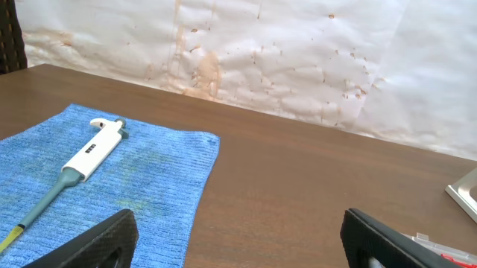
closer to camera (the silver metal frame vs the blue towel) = the blue towel
